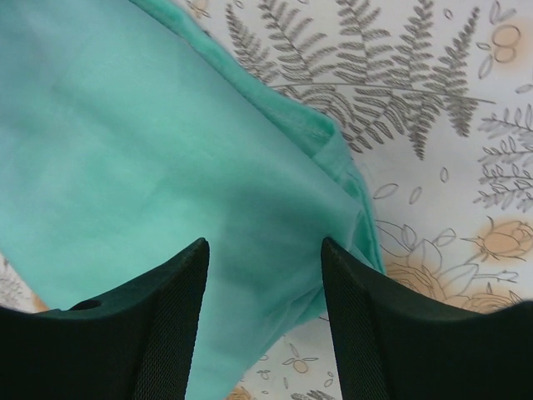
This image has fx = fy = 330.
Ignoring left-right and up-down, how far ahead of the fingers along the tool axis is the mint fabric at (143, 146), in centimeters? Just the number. 4.5
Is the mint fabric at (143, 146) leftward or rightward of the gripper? left
